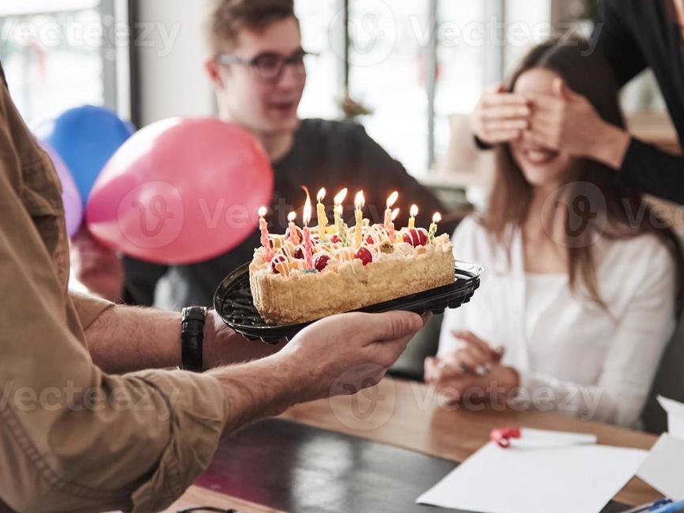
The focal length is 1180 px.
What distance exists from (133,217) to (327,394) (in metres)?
1.01

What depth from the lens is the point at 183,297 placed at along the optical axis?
2633 millimetres

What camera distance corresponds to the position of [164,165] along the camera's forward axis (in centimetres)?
205

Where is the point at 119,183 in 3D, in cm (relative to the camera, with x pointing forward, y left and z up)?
(207, 38, 13)

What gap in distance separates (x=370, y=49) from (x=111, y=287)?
7.98 ft

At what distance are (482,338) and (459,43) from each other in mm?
3179

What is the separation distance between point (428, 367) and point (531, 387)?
217mm

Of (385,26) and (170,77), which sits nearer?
(170,77)

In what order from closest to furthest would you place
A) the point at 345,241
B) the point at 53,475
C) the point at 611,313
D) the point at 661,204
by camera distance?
the point at 53,475, the point at 345,241, the point at 611,313, the point at 661,204

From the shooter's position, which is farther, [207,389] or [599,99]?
[599,99]

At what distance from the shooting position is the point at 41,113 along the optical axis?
2.96 metres

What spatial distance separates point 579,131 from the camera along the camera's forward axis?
2124mm

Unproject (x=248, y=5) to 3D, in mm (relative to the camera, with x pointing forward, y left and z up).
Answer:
(2526, 198, 537)

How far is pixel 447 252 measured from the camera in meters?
1.36

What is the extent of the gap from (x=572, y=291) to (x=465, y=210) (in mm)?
1232

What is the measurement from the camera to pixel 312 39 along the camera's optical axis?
4.14 metres

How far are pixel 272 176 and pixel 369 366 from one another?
1.34 m

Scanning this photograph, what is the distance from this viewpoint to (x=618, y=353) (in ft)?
6.88

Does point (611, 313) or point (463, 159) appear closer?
point (611, 313)

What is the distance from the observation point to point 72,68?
3081 mm

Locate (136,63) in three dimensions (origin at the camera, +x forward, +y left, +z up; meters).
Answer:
(3.25, 0.56, 0.53)

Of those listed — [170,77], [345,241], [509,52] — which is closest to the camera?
[345,241]

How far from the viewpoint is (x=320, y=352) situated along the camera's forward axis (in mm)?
1076
